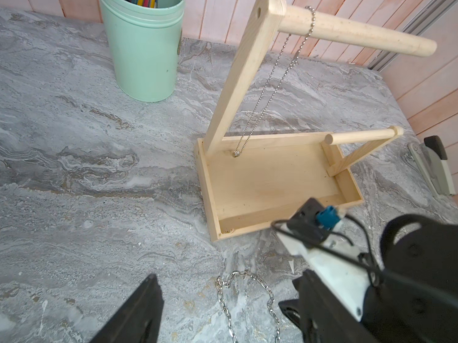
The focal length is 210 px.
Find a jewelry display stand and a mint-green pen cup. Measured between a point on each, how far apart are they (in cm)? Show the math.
Jewelry display stand: pixel (258, 185), depth ≈ 37.3 cm
Mint-green pen cup: pixel (143, 30), depth ≈ 26.3 cm
Difference in the image plane ≈ 25.4 cm
Depth difference = 37.3 − 26.3 = 11.0 cm
Distance = √(difference in the image plane² + depth difference²) = √(25.4² + 11.0²) = 27.7 cm
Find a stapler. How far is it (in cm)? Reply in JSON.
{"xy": [429, 153], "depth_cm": 53.9}
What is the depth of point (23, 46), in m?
0.345
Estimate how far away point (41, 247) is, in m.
0.249
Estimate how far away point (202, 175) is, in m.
0.322
